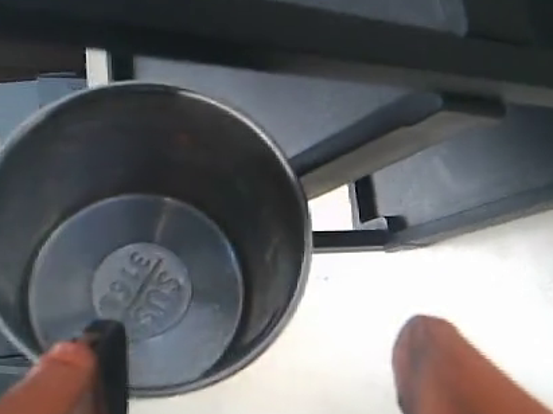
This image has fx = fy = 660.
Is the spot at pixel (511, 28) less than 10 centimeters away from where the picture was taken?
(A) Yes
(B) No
(B) No
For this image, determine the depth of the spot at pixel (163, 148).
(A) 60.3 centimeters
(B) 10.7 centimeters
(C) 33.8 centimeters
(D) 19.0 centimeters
(D) 19.0 centimeters
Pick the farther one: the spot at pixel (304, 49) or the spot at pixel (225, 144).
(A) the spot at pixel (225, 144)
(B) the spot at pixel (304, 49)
(A) the spot at pixel (225, 144)
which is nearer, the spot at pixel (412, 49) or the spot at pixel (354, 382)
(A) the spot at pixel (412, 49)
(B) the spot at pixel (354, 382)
(A) the spot at pixel (412, 49)
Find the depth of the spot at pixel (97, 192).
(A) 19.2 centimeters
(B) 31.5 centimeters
(A) 19.2 centimeters
